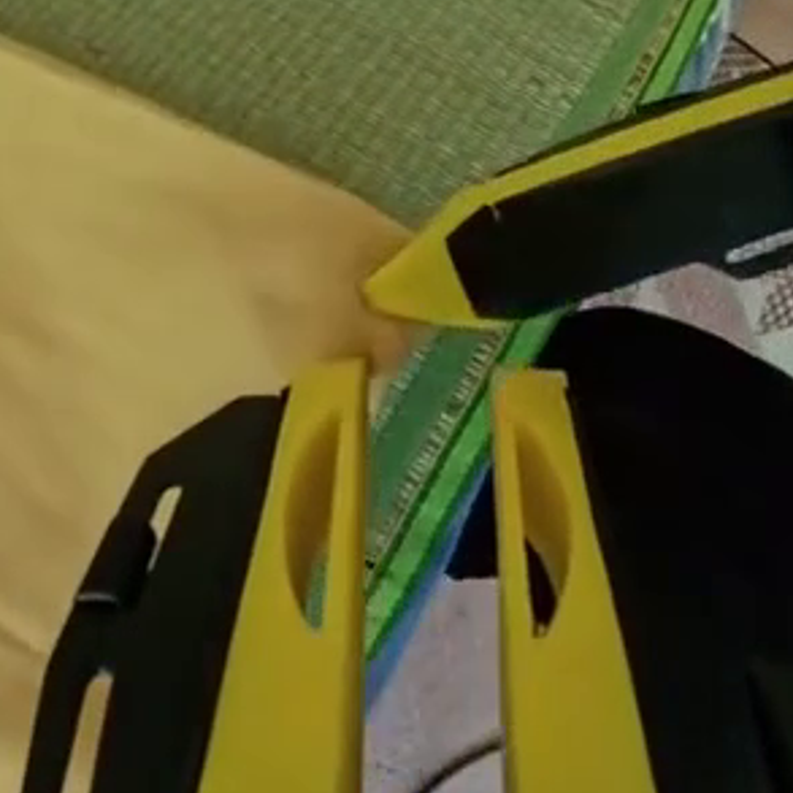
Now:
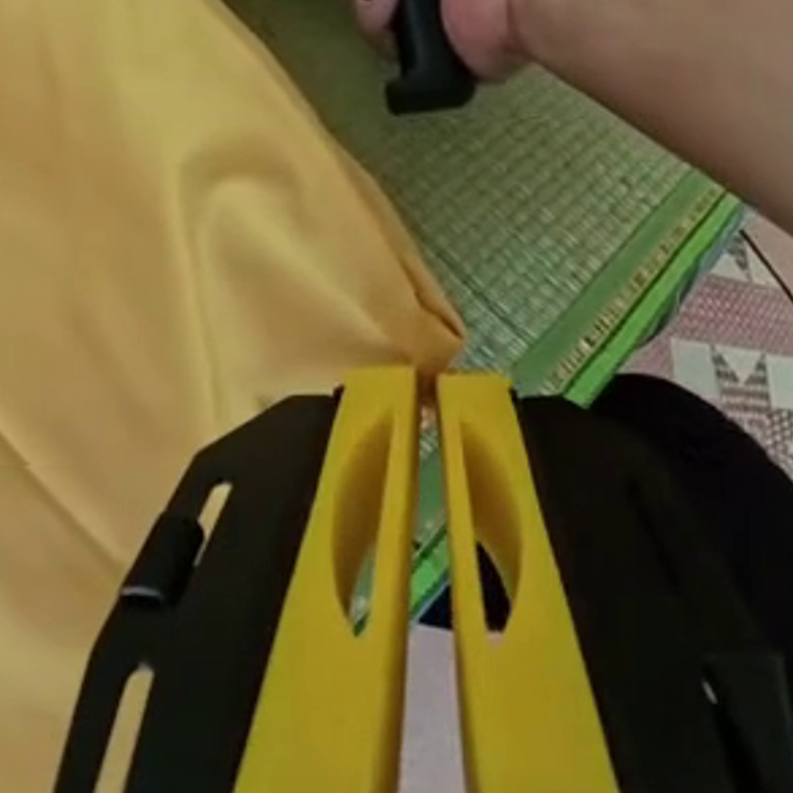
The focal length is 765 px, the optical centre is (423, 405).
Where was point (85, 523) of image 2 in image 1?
[27, 634]
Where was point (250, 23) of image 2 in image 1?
[74, 53]
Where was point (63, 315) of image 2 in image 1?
out of view
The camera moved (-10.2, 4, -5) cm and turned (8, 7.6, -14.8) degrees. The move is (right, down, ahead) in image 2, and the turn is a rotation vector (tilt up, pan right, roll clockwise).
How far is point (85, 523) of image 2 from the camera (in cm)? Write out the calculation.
In image 1: (27, 634)
Lens distortion: too large to triangulate
Depth ~ 34.0 cm
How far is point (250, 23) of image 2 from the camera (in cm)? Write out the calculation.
In image 1: (74, 53)
Lens distortion: too large to triangulate
Depth ~ 47.7 cm
